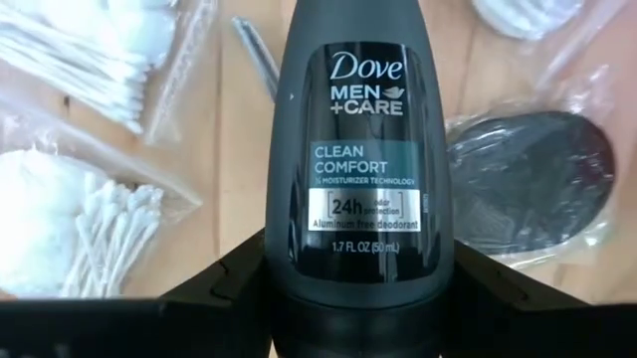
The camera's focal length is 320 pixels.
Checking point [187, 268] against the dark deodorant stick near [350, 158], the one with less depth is the dark deodorant stick near [350, 158].
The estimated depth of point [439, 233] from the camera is 0.07 meters.
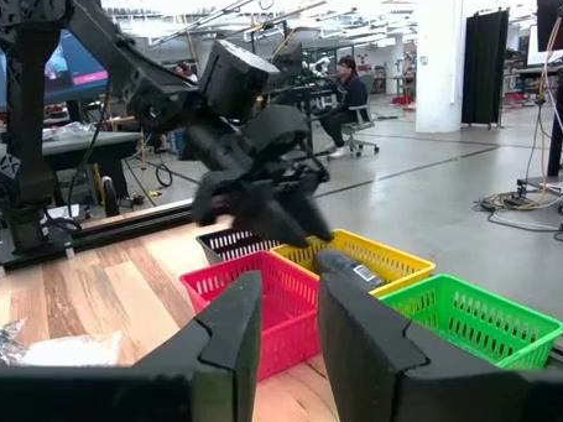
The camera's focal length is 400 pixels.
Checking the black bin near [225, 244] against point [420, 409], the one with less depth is point [420, 409].
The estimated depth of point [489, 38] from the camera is 4.73 meters.
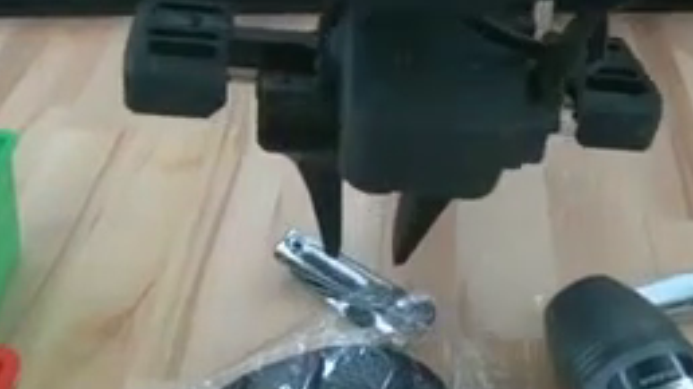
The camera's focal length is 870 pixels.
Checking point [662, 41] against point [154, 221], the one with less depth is point [154, 221].
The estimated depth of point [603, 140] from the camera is 0.30 meters.
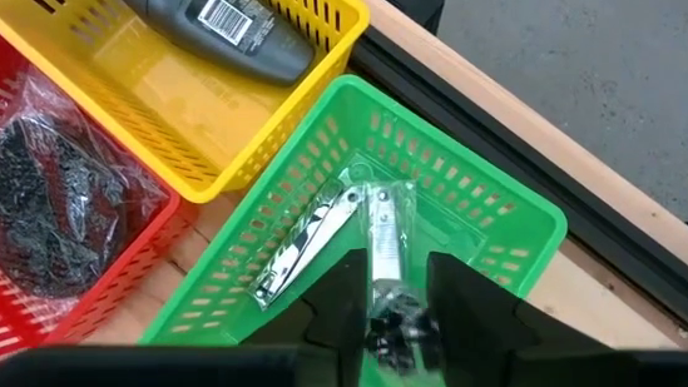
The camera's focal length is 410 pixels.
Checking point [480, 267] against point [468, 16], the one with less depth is point [480, 267].
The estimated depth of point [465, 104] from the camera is 0.20 meters.
